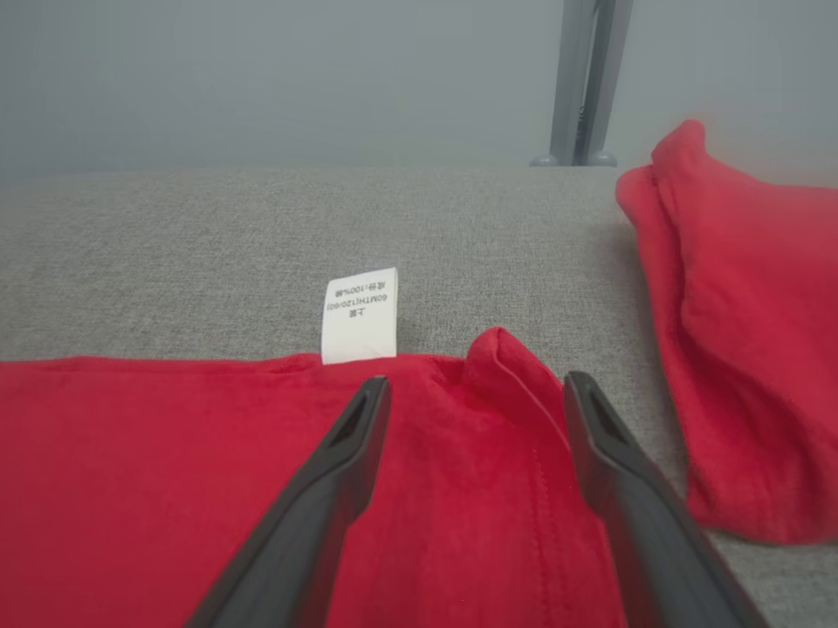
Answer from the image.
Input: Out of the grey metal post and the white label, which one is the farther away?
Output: That's the grey metal post.
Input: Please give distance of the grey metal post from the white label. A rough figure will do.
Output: Around 502 millimetres, point to point.
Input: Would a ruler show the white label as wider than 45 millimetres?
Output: No
